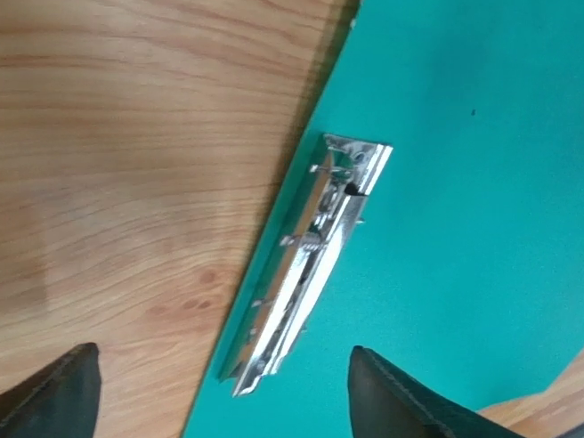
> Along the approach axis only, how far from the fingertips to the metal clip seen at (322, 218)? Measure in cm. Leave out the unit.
5.3
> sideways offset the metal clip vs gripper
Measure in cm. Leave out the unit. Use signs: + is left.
-3.1
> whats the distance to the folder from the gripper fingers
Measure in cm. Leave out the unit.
16.8
